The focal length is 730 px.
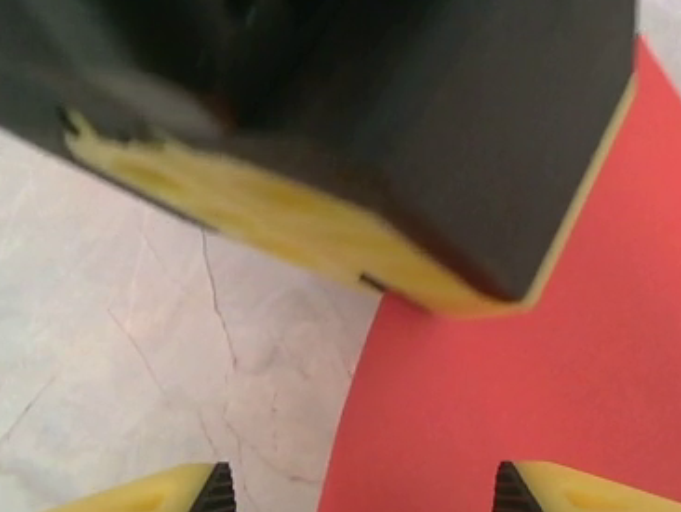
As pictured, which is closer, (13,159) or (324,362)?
(324,362)

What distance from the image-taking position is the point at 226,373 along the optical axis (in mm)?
161

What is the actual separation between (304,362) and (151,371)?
0.108 feet

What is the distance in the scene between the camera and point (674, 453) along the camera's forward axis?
0.15 m

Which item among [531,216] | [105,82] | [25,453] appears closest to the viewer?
[105,82]

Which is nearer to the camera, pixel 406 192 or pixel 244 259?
pixel 406 192

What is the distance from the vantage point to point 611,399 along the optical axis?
0.502 ft

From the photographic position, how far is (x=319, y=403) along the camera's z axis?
6.24 inches

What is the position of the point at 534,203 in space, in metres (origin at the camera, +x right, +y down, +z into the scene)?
(0.019, -0.005, 0.070)

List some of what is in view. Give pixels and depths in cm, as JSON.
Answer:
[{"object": "red paper", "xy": [587, 391], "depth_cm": 15.2}]

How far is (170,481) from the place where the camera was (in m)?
0.08

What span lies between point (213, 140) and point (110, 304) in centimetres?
12.7

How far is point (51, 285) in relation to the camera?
0.17 metres

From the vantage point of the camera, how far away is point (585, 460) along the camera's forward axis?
0.15 metres

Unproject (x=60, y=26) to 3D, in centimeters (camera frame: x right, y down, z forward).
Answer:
(-1.6, -1.3, 4.0)

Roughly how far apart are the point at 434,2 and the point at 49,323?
0.14m

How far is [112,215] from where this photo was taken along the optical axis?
18.2 centimetres

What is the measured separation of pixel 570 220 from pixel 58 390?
4.62 inches
